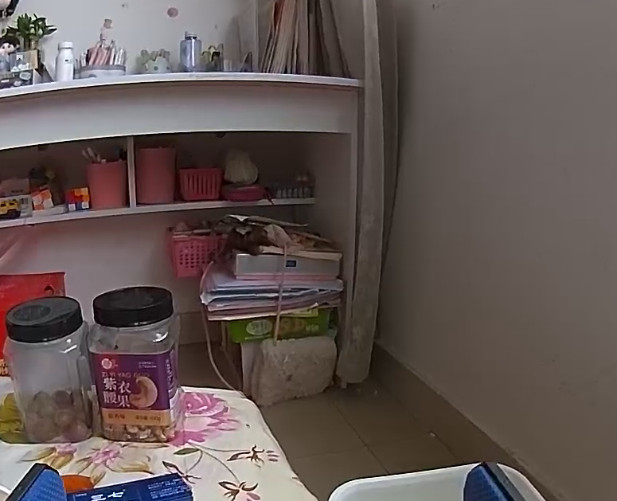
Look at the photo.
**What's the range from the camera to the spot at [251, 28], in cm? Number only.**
121.6

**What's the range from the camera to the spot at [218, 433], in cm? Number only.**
54.6

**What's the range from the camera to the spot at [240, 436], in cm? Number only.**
54.6

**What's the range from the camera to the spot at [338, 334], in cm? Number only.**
117.1

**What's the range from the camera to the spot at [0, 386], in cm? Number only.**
62.1

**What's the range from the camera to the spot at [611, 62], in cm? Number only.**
57.7

